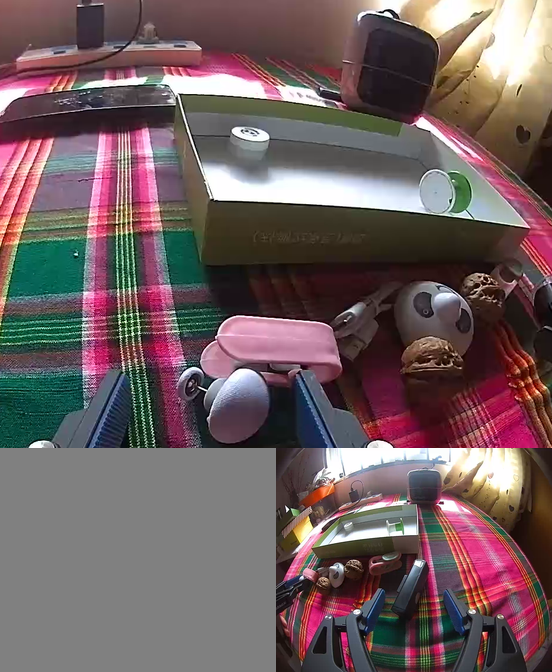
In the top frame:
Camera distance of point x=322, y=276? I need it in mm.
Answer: 183
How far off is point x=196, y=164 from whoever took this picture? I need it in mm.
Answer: 172
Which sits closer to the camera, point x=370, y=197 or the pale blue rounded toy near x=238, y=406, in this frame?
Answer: pale blue rounded toy near x=238, y=406
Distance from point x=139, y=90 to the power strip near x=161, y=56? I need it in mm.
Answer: 172
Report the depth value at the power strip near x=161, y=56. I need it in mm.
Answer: 450
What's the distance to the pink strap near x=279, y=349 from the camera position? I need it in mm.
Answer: 116
